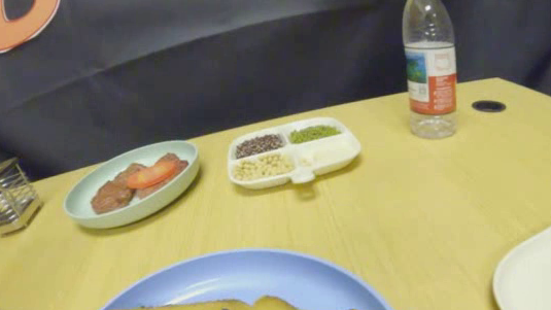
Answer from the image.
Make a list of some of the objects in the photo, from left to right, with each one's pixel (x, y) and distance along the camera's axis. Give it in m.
sliced meat: [113, 195], 0.402 m
white divided dish: [307, 161], 0.383 m

